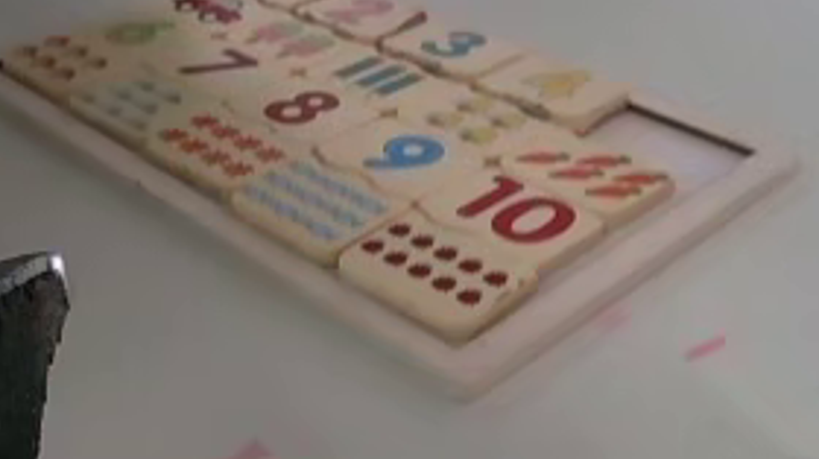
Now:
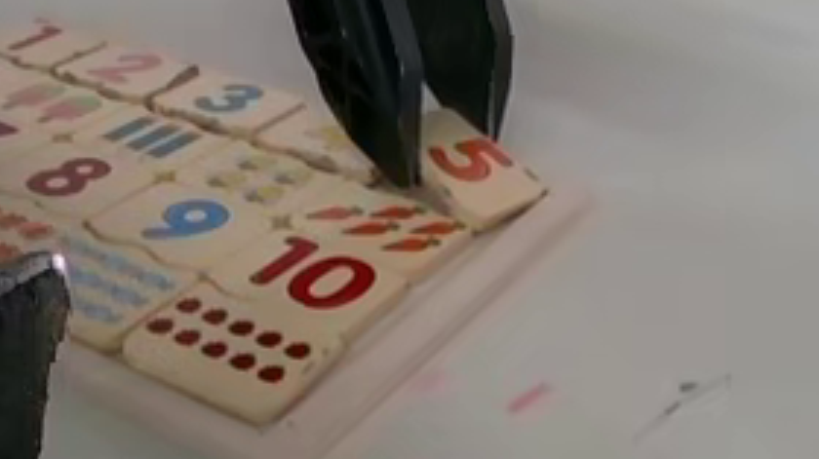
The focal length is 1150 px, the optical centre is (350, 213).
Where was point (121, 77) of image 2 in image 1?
[354, 19]
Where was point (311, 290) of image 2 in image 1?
[513, 226]
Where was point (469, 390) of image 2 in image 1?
[652, 332]
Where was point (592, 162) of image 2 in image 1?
[805, 129]
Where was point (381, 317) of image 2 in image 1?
[578, 255]
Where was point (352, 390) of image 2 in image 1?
[541, 320]
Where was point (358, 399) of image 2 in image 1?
[546, 328]
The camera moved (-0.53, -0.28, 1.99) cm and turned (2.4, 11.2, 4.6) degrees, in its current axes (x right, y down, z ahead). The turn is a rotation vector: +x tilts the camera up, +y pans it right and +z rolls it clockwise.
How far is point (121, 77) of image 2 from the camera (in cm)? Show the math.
In image 1: (354, 19)
Lens distortion: small
With the camera's turn undone = (354, 19) rotated by (-2.4, -11.2, -4.6) degrees = (113, 74)
Shift in x = 113 - 121 = -8 px, too small to triangulate
Depth by eye ~ 32.8 cm
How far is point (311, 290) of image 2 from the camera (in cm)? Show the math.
In image 1: (513, 226)
Lens distortion: small
With the camera's turn undone = (513, 226) rotated by (-2.4, -11.2, -4.6) degrees = (290, 270)
Shift in x = 290 - 311 = -21 px
Pixels from centre = 290 - 350 = -60 px
Depth = (focal length * move right - pixels from centre * move ahead) / shift = (1150 * (-0.53) - (-60) * 1.99) / (-21) = (-609.5 - (-119.4)) / (-21) = -490.1 / (-21) = 23.3 cm
